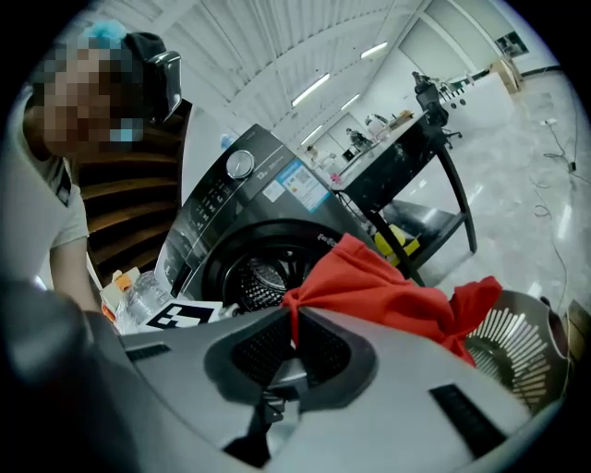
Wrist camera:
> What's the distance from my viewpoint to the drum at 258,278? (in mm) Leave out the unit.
805
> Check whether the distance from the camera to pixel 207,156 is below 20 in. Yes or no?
no
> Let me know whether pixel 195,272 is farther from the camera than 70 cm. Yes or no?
no
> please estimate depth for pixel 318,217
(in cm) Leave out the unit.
30.1
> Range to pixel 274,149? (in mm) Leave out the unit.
276
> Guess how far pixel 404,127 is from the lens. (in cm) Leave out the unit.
36.6
